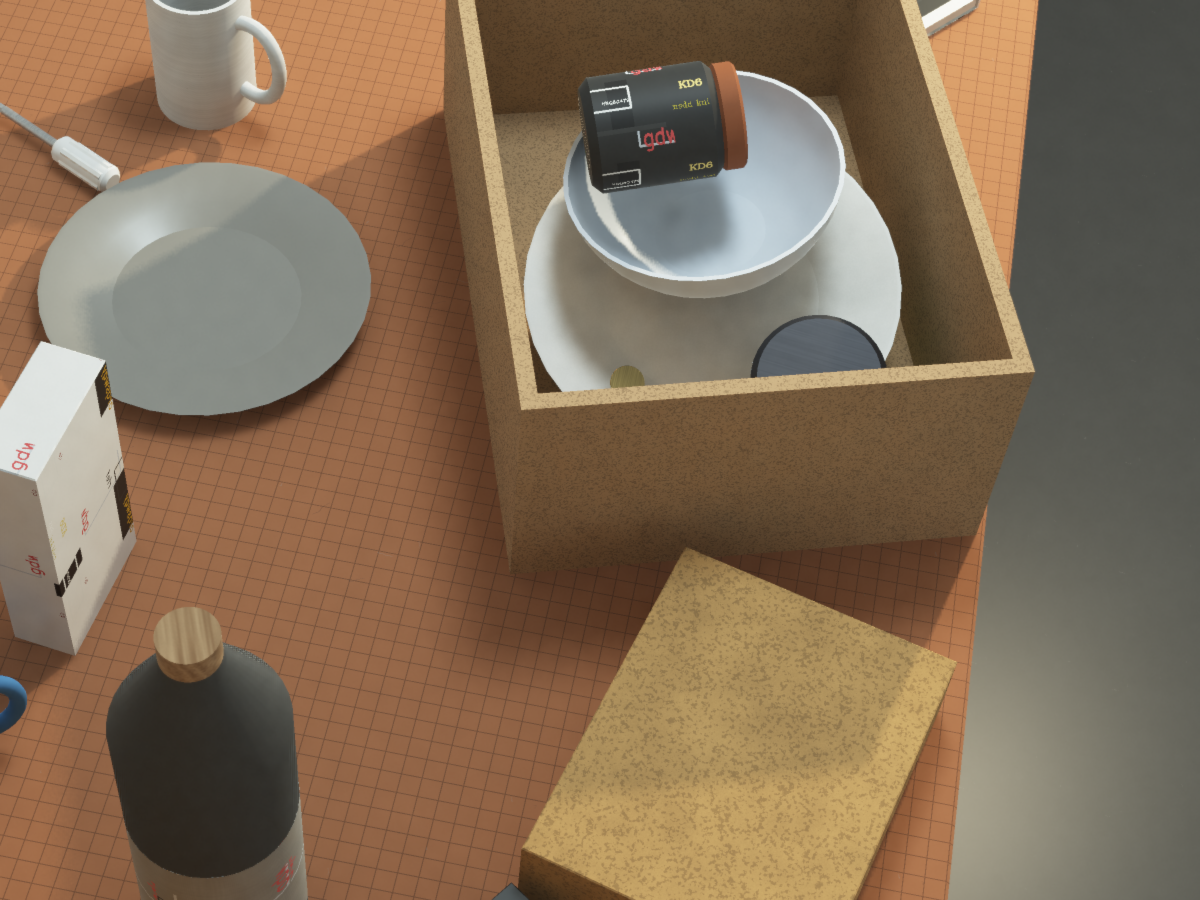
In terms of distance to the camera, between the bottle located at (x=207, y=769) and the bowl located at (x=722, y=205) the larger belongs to the bowl.
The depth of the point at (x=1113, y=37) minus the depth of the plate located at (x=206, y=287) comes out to one hundred forty-eight centimetres.
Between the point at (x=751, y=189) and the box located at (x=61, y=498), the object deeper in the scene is the point at (x=751, y=189).
